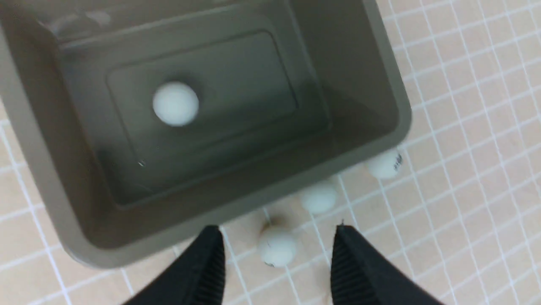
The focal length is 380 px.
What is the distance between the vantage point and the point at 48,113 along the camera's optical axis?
10.97 inches

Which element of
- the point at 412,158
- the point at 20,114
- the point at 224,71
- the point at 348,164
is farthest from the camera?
the point at 412,158

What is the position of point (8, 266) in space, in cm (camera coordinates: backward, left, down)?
(-30.9, 21.3, 8.8)

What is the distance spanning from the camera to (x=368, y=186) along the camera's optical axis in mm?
442

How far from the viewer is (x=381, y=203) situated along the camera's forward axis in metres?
0.447

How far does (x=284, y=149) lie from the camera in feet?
1.320

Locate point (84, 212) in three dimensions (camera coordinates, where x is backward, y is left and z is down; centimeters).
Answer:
(-27.0, 13.2, 3.9)

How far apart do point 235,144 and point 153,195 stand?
0.092m

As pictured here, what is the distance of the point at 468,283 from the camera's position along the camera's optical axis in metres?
0.486

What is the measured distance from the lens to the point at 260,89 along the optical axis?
1.309ft

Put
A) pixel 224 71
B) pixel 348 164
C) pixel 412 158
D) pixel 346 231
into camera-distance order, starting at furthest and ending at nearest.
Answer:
pixel 412 158 → pixel 224 71 → pixel 348 164 → pixel 346 231

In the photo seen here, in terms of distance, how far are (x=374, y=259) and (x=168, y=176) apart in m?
0.293

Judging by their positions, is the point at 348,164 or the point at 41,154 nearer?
the point at 41,154

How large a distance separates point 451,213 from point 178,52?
0.378 metres

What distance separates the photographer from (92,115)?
33.9 centimetres

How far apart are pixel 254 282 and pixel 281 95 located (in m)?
0.194

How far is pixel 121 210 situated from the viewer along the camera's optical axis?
339 mm

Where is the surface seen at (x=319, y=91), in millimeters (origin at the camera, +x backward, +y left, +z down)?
(-423, -53, -73)

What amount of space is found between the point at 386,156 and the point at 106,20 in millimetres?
304

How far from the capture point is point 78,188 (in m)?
0.280

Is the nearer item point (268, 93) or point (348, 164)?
point (348, 164)

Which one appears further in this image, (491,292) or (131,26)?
(491,292)

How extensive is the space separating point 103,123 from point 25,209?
3.71 inches
